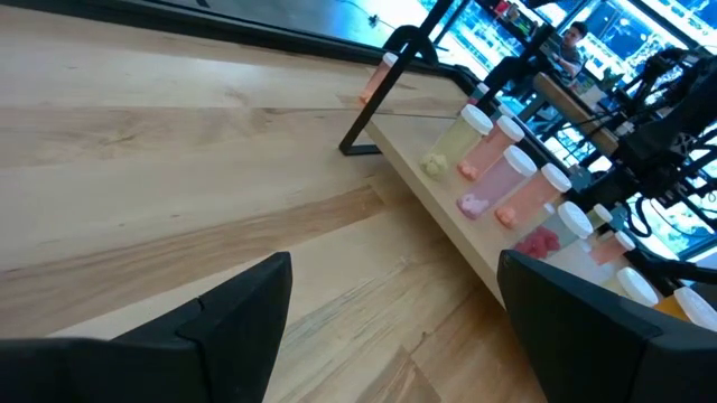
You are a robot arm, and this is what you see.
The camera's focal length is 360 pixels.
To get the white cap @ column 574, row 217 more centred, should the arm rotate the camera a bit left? No
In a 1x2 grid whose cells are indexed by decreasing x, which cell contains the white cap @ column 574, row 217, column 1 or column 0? Column 0
